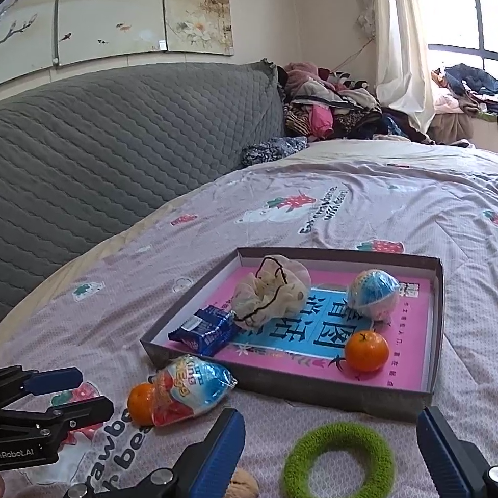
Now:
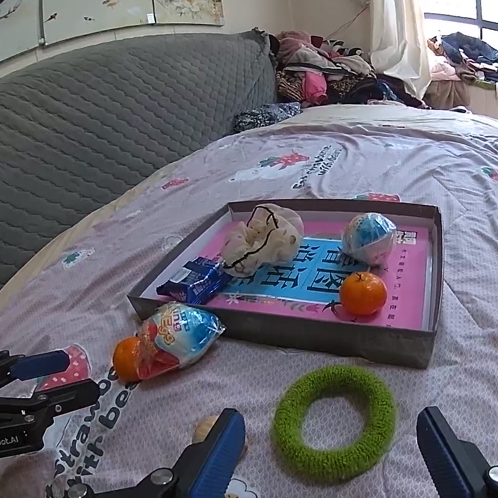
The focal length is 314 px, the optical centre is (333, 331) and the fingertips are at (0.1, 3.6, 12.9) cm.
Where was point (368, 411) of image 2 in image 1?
[369, 465]
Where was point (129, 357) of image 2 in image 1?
[143, 402]
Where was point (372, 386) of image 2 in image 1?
[373, 443]
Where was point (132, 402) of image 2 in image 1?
[147, 446]
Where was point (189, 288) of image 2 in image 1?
[201, 338]
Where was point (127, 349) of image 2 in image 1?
[141, 395]
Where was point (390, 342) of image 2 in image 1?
[391, 401]
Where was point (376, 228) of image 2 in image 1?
[381, 287]
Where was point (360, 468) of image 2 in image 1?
out of view
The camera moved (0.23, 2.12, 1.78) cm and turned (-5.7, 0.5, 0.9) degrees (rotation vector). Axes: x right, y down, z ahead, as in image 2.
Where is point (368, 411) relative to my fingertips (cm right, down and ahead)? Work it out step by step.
In image 1: (369, 465)
Lens distortion: too large to triangulate
Depth ≈ 19.8 cm
Right of the camera ≈ 2.3 cm
Down from the camera ≈ 5.2 cm
Offset = (right, down, depth) − fingertips = (2.3, 5.2, 19.8) − (0.1, 3.6, 12.9) = (2.2, 1.6, 6.9) cm
Between the fingers? no
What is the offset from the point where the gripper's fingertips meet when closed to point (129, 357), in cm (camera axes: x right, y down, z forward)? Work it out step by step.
In image 1: (143, 402)
Lens distortion: too large to triangulate
Depth ≈ 22.5 cm
Right of the camera ≈ -17.3 cm
Down from the camera ≈ 2.2 cm
Offset = (right, down, depth) − fingertips = (-17.3, 2.2, 22.5) − (0.1, 3.6, 12.9) = (-17.4, -1.4, 9.6) cm
Between the fingers? no
